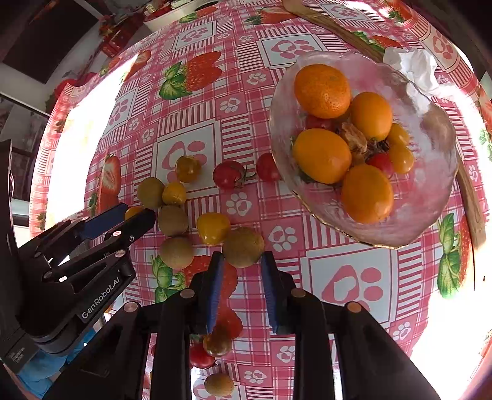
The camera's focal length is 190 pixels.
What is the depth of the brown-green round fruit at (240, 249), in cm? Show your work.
True span ~ 2.7 cm
Endpoints: (231, 265), (253, 229)
Apparent span = sqrt((253 - 231)**2 + (265 - 229)**2) = 42 px
Distance = focal length * true span / apparent span = 190 * 2.7 / 42 = 12.2 cm
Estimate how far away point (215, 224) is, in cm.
12.3
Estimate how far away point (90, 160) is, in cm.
21.8
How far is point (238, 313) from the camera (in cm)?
12.8
